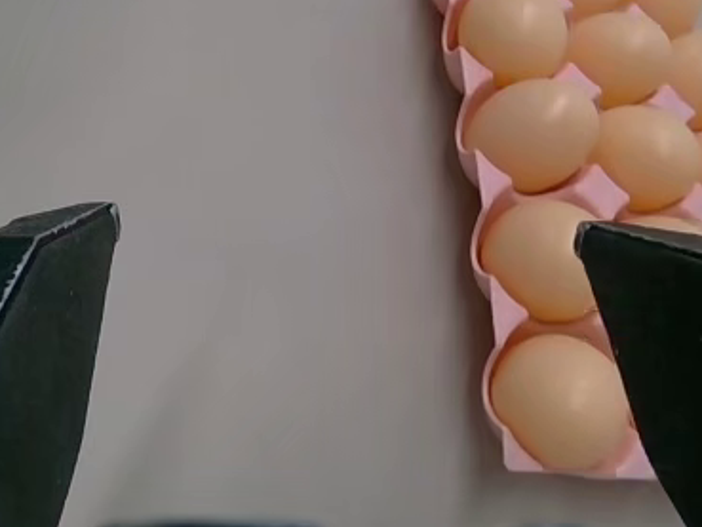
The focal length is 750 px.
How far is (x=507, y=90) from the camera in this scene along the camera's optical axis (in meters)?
0.273

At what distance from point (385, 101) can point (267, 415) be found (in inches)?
5.39

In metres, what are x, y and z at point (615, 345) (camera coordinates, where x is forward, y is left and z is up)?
(0.101, -0.034, -0.010)

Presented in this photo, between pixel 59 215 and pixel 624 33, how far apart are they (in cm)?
26.0

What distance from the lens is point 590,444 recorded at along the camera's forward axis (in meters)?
0.224

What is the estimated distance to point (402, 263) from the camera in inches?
10.69

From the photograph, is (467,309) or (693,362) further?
(467,309)

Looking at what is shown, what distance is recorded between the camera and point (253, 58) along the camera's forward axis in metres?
0.284

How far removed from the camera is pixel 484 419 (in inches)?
10.13

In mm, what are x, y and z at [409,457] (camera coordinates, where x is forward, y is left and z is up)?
(241, -18, -60)

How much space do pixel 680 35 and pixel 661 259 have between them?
0.939 feet

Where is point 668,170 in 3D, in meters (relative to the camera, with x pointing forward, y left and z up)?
(0.271, -0.113, 0.034)

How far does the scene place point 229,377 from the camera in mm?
229

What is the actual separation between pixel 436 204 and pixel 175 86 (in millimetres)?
107

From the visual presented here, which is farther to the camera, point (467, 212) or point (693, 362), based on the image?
point (467, 212)

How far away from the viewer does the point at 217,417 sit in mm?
223

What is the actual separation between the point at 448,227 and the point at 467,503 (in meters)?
0.098

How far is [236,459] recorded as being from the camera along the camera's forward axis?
0.220m

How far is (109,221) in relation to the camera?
10.2 cm

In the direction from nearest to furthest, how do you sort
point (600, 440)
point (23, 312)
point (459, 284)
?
point (23, 312) < point (600, 440) < point (459, 284)

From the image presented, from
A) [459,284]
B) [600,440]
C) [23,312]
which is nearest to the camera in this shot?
[23,312]
